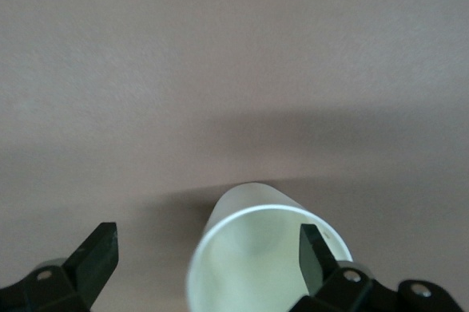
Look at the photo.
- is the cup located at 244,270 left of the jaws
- nope
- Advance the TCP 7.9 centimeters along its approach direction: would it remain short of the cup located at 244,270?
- nope
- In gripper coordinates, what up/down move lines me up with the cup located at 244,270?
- 4.0 centimeters down
